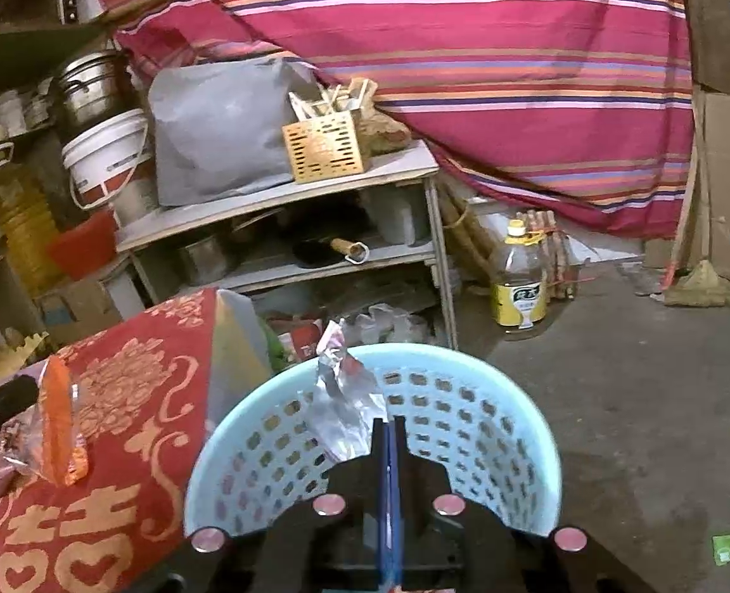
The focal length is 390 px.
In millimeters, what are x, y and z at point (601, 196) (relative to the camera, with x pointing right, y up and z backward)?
(752, 337, -1063)

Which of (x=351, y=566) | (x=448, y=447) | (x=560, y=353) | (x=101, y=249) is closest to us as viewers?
(x=351, y=566)

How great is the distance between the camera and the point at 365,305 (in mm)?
1073

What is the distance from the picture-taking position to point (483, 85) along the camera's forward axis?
3.032ft

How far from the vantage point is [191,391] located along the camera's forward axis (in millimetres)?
360

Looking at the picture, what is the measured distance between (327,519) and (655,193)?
4.812ft

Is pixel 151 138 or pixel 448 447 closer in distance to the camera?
pixel 448 447

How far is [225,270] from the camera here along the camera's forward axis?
0.993 meters

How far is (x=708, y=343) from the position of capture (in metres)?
0.821

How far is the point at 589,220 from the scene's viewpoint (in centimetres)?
112.4

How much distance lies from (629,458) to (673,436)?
0.457 ft

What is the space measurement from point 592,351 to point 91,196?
1515 millimetres

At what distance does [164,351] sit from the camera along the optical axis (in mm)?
444

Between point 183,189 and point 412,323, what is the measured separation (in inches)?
28.62

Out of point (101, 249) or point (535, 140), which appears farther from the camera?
point (535, 140)

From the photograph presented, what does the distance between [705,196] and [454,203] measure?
3.090ft

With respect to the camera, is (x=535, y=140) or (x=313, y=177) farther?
(x=535, y=140)

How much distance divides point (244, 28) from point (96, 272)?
792 millimetres

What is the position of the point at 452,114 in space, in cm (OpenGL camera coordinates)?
(23.2, 50.4, -97.4)

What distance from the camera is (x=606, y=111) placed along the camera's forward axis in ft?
3.007

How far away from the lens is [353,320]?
101.7 cm

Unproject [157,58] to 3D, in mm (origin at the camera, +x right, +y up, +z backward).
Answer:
(-680, 784, -963)

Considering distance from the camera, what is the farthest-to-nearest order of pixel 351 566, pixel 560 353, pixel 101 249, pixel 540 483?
pixel 560 353 > pixel 101 249 > pixel 540 483 > pixel 351 566
